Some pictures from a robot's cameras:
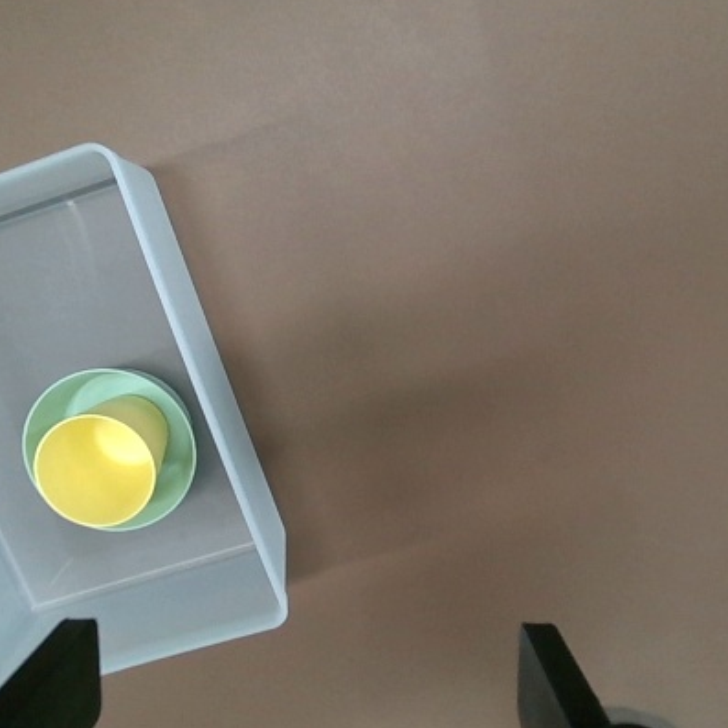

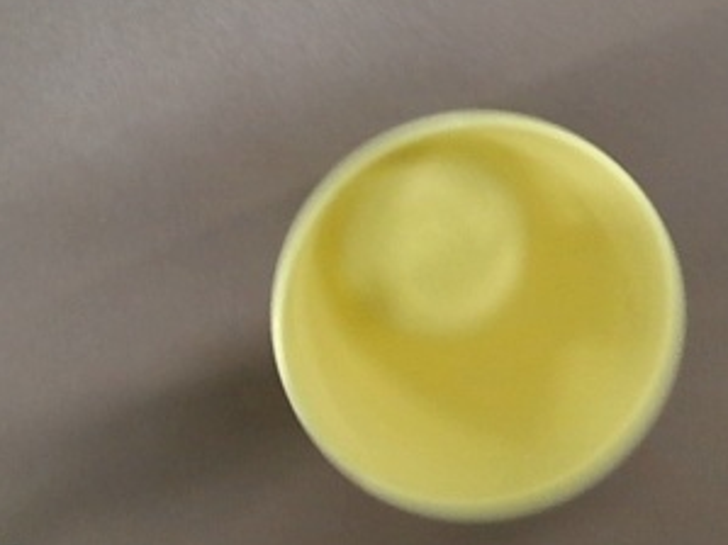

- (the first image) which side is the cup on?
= left
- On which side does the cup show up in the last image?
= right
